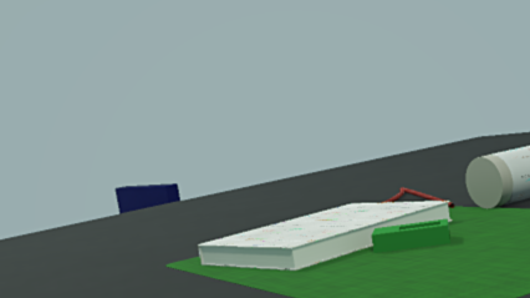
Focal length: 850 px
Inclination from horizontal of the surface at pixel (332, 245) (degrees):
89 degrees
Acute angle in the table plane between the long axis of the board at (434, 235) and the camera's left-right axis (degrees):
12 degrees
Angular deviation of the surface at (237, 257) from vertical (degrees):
0 degrees
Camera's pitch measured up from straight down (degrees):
88 degrees
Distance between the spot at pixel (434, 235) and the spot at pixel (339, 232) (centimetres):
8.8 cm
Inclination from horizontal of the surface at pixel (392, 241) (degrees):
90 degrees
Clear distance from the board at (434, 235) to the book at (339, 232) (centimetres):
0.5 cm
